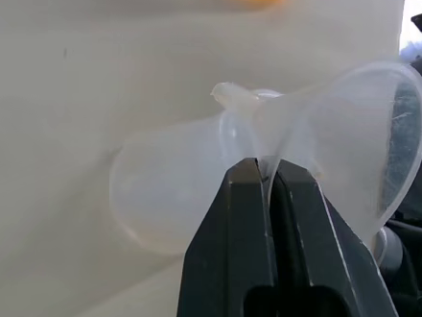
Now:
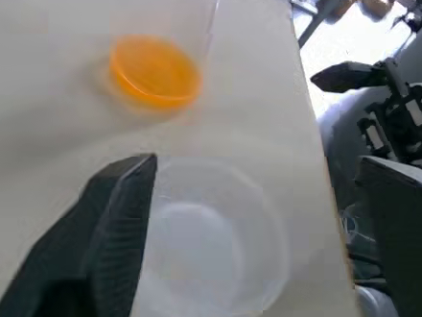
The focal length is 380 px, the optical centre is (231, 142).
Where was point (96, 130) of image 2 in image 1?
[186, 1]
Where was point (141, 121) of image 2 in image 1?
[230, 4]
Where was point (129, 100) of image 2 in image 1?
out of view
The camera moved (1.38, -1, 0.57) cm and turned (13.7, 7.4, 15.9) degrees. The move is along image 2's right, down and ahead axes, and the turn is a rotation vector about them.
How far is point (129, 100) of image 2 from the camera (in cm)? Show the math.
Same point in image 1: out of view, so can't triangulate
Depth by eye: about 32.7 cm
